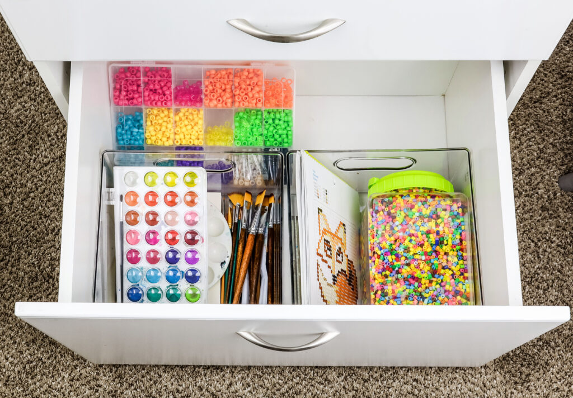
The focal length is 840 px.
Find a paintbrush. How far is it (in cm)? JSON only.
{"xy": [248, 247], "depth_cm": 112.6}
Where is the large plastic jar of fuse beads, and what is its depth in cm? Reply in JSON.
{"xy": [418, 241], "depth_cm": 106.2}
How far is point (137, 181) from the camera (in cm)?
107.6
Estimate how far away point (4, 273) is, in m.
1.323
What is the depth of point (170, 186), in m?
1.082
